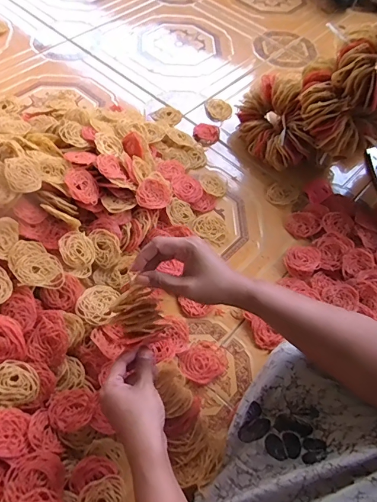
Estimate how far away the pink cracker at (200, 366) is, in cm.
58.3
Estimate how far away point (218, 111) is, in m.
0.88
